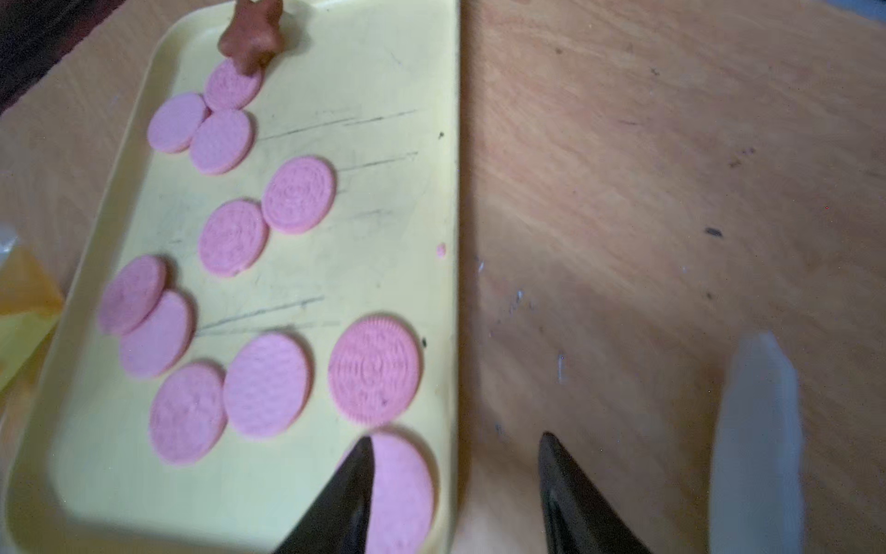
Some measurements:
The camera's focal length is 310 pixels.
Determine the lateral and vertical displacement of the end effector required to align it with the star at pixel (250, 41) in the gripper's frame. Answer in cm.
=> Shift 12.8 cm left and 12.3 cm up.
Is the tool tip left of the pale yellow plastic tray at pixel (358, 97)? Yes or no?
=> No
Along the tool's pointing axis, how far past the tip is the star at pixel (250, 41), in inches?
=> 6.8 in in the pointing direction.
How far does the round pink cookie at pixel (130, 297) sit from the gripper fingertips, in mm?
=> It's 198 mm.
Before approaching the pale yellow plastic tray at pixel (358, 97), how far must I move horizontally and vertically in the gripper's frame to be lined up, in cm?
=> Shift 5.5 cm left and 9.3 cm up.
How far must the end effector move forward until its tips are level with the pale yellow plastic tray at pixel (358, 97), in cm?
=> Estimated 14.4 cm.
